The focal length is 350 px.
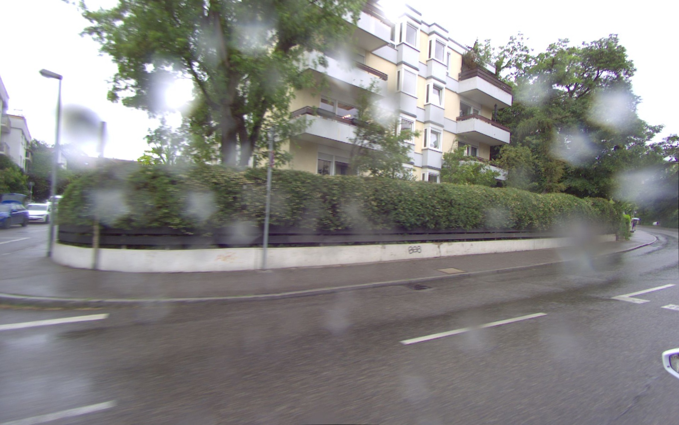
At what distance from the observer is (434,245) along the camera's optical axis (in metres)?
11.5

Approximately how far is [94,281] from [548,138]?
23.1 m

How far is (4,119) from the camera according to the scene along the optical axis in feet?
125

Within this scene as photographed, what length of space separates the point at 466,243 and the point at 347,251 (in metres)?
5.30

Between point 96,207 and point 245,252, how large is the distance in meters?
3.30

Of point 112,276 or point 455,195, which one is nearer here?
point 112,276

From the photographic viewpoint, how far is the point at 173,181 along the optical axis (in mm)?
8402

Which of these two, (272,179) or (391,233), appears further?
(391,233)

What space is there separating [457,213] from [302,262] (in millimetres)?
5983

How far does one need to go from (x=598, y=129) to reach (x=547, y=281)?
18.4 meters

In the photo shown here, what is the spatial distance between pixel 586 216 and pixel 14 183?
161 ft

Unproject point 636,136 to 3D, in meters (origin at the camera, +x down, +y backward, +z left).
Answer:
(-5.12, -23.58, -19.92)

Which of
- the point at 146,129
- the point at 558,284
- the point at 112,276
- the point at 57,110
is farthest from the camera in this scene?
the point at 146,129

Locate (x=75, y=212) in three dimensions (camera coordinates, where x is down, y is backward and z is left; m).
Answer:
(-0.06, -7.87, 6.03)

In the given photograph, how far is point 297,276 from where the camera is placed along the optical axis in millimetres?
8719

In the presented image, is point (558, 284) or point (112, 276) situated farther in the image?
point (558, 284)

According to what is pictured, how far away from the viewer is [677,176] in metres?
64.8

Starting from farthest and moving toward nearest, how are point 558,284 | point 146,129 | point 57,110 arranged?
point 146,129 > point 57,110 > point 558,284

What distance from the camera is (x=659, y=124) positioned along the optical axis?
1040 inches

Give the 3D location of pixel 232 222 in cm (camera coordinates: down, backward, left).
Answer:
(15, -788, 249)

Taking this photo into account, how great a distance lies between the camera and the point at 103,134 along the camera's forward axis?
25.4 feet

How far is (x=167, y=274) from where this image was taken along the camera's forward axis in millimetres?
7417

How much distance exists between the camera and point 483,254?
40.7 ft
